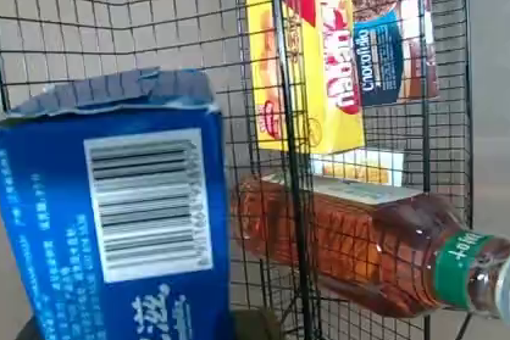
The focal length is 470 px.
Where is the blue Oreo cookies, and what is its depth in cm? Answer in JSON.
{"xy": [117, 260], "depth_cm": 9.6}
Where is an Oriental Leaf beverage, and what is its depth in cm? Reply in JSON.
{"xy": [389, 245], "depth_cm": 26.9}
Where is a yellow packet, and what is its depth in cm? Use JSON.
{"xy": [299, 27], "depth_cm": 34.3}
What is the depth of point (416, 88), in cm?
45.1
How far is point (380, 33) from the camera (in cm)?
45.0
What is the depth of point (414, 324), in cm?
55.5
